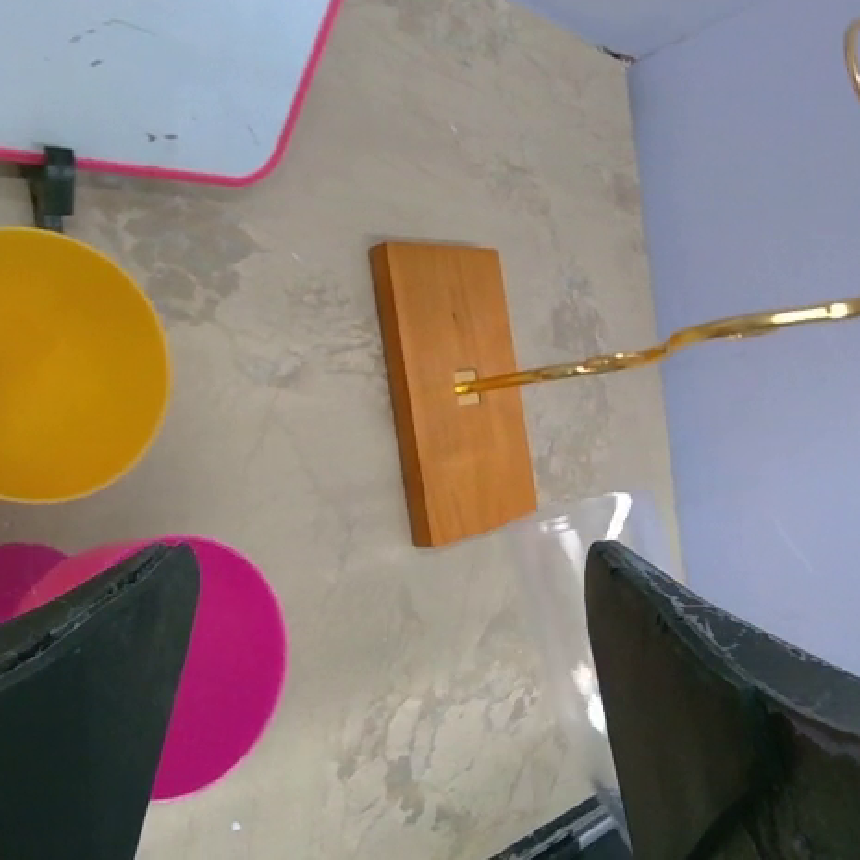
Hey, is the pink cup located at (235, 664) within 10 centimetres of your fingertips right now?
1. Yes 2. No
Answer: 2.
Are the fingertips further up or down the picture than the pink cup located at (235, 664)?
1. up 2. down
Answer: 1.
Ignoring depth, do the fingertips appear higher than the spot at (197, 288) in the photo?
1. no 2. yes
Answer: 1.
